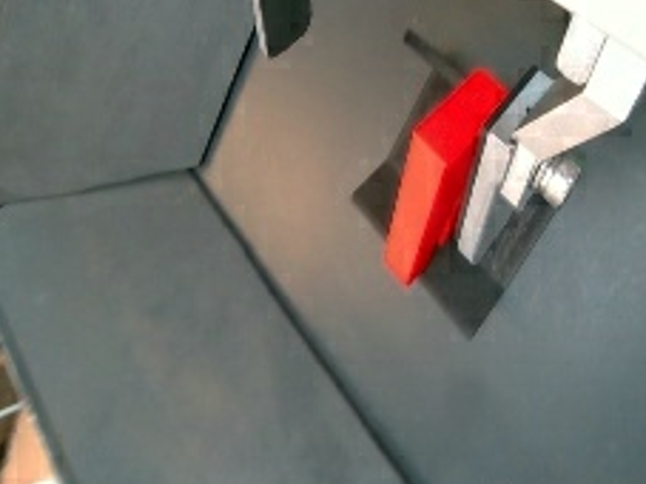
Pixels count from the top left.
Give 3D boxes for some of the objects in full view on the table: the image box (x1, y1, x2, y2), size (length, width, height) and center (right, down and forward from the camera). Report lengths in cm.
red block: [384, 71, 509, 285]; [11.2, 2.7, 11.8]; [8.0, -3.4, 28.1] cm

